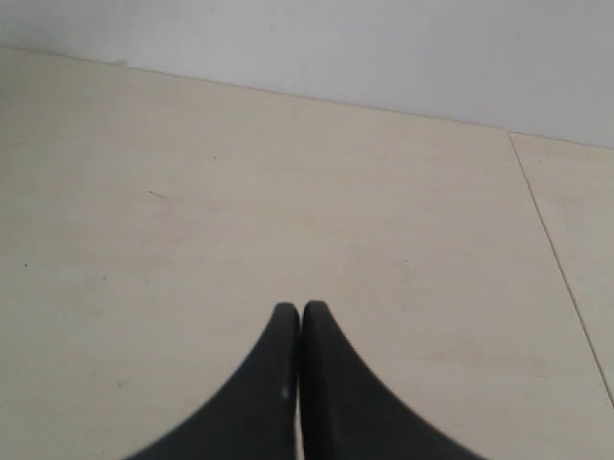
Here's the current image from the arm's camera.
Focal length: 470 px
Q: Guess how far the surface at 360,440 is from the lens. [inches] Format: JSON
A: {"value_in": 2.5}
Q: Measure the straight-line distance from the surface at 570,182 to the surface at 168,32. [inches] Format: JSON
A: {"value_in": 24.0}
Q: What's the spatial distance between the surface at 401,170 and the surface at 360,440, in inches? Format: JSON
A: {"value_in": 24.0}
